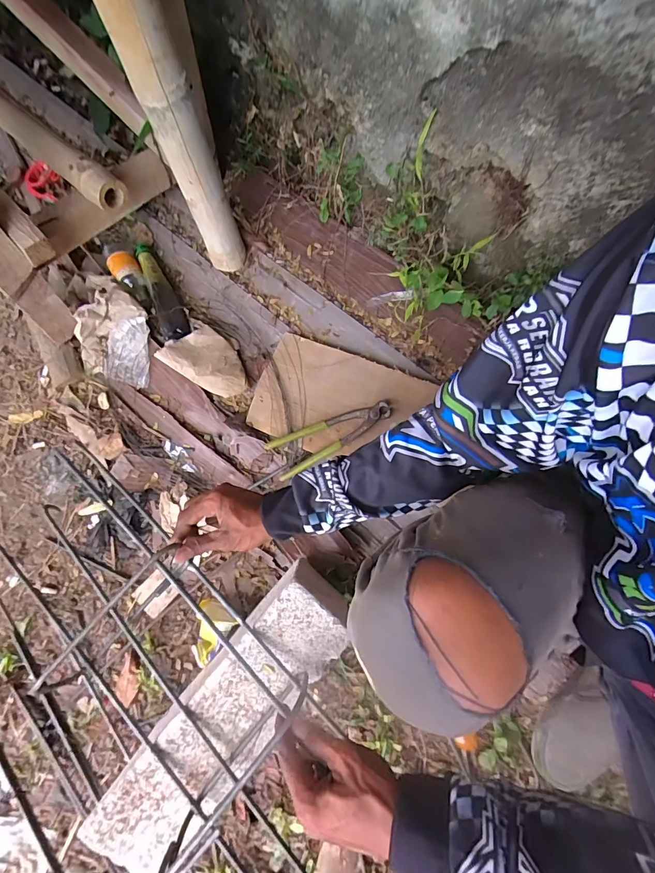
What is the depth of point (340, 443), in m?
0.658
